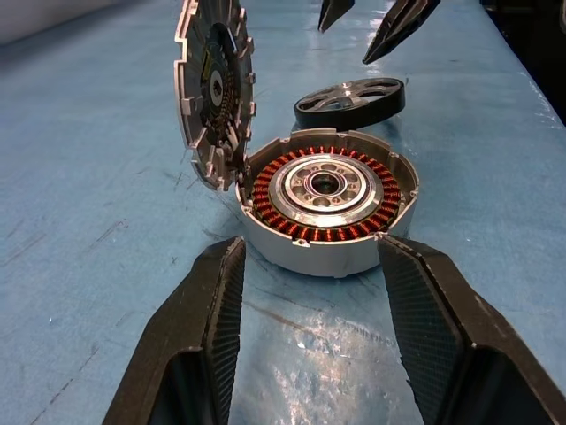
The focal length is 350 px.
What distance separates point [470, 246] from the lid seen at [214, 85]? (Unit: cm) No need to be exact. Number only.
15

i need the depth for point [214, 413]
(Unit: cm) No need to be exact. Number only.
7

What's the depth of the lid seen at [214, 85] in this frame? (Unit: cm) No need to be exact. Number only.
16

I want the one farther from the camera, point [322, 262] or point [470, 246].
point [470, 246]

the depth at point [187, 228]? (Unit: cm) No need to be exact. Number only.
20

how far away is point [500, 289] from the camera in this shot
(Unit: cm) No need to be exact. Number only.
16

